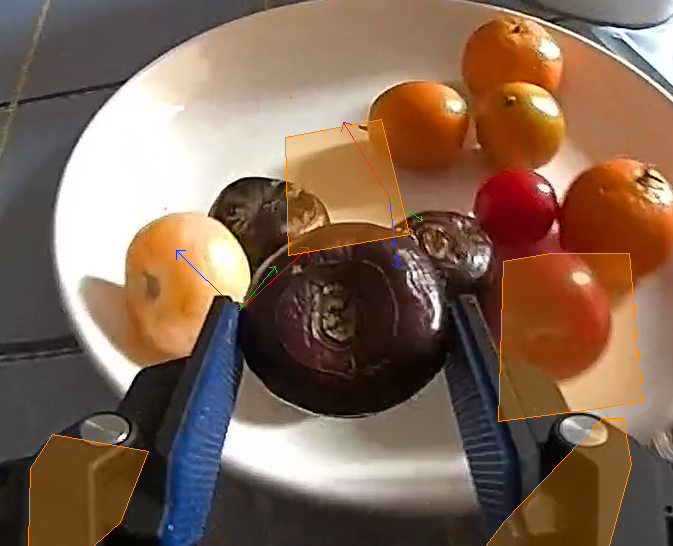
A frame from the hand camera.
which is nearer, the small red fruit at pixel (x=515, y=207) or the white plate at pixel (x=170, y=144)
The small red fruit
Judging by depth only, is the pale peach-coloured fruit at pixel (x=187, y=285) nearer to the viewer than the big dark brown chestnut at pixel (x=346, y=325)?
No
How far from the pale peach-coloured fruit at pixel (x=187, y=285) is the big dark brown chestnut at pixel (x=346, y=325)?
7.3 cm
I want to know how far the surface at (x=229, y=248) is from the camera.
18.1 cm
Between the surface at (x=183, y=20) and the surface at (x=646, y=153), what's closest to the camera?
The surface at (x=646, y=153)
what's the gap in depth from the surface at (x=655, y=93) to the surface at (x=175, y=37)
9.7 cm
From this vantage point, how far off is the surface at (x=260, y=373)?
11.8 cm
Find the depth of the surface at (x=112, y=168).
22.8 cm
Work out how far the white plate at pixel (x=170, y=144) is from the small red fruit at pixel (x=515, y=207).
14.3 cm
